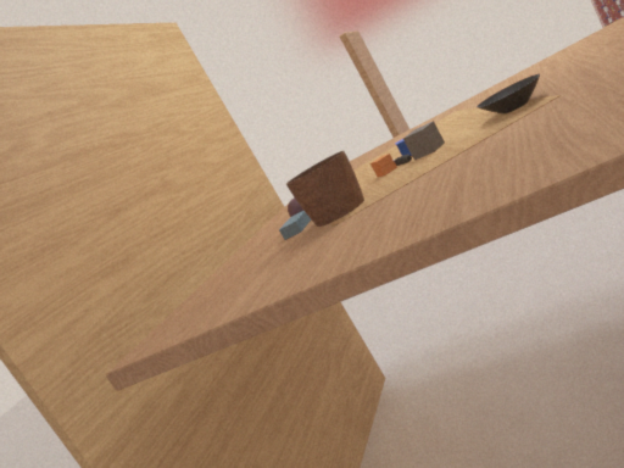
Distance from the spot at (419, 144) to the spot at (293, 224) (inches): 10.3
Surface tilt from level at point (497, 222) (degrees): 90
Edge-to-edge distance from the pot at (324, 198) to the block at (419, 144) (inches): 5.1
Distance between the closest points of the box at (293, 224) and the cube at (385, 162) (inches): 5.9
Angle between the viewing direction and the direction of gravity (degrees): 80
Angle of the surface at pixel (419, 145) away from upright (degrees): 0
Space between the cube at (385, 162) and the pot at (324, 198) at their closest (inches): 3.7
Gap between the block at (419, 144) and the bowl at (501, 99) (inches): 2.9
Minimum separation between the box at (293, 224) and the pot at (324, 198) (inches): 1.2
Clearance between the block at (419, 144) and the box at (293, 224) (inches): 8.3
